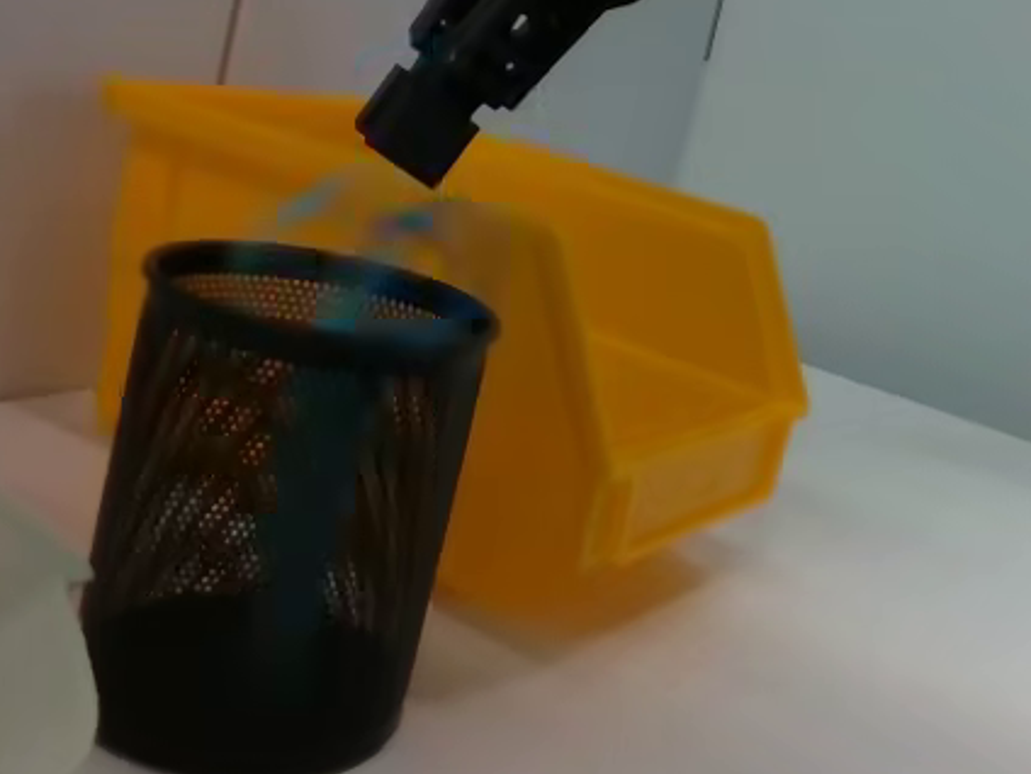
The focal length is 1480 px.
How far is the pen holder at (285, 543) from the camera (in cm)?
33.2
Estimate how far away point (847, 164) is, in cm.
92.5
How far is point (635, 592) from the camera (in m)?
0.49
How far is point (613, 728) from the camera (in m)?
0.40
